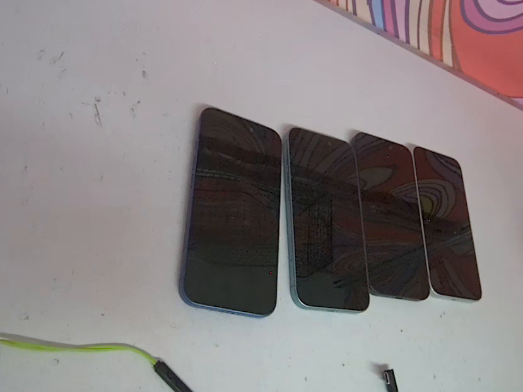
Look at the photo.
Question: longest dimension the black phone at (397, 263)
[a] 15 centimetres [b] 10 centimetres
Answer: [a] 15 centimetres

